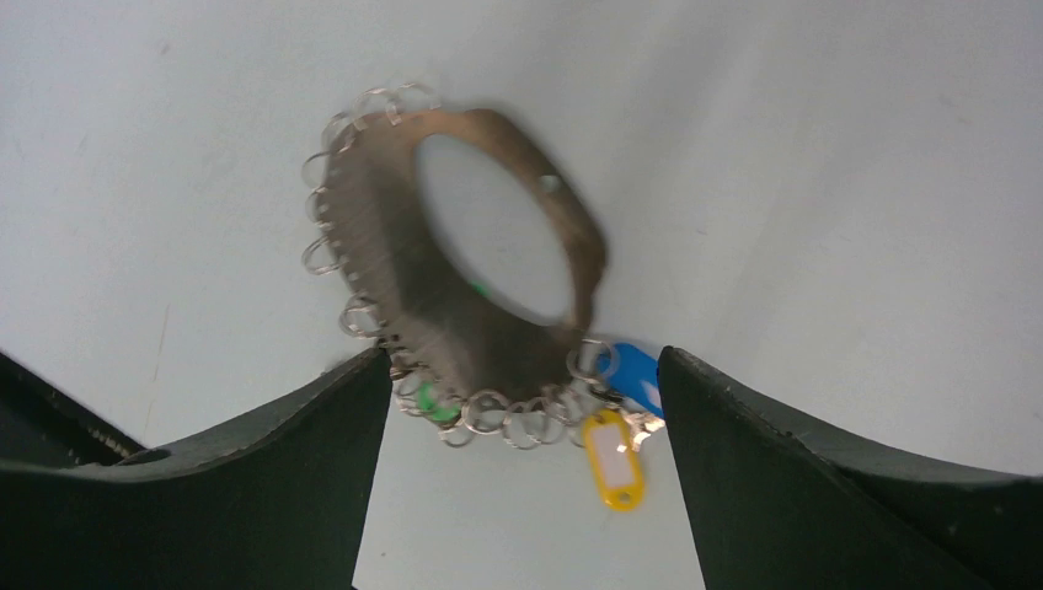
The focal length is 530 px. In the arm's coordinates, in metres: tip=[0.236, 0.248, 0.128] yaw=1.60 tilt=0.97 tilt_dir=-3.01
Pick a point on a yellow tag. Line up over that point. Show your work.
Yellow tag: at (606, 430)
Where the gripper would land: (559, 348)
Gap right in the picture: about 0.024 m
Gap up in the picture: about -0.040 m
Picture right, in the arm's axes = (cos(yaw), sin(yaw)) = (cos(1.60), sin(1.60)) = (-0.029, 1.000)
Picture up, in the arm's axes = (-sin(yaw), cos(yaw)) = (-1.000, -0.029)
Move = gap right * picture right + gap up * picture up = 0.024 * (-0.029, 1.000) + (-0.040) * (-1.000, -0.029) = (0.039, 0.025) m
Goal = tip + move = (0.236, 0.248) + (0.039, 0.025) = (0.275, 0.273) m
Distance to move = sqrt(0.039^2 + 0.025^2) = 0.046 m
Lined up already (within 0.02 m)? 0.046 >= 0.02, so no
